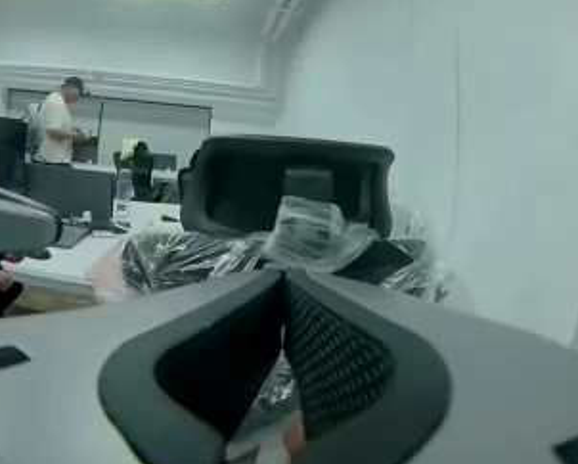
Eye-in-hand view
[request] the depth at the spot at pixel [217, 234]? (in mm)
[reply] Estimated at 421 millimetres.
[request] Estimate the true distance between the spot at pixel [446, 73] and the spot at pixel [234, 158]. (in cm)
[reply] Looks like 111.9 centimetres.
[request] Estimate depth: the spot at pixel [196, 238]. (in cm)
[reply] About 39.9 centimetres.
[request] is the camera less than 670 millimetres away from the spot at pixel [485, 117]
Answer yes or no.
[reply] No.
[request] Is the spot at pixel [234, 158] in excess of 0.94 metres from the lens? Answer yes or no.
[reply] No.
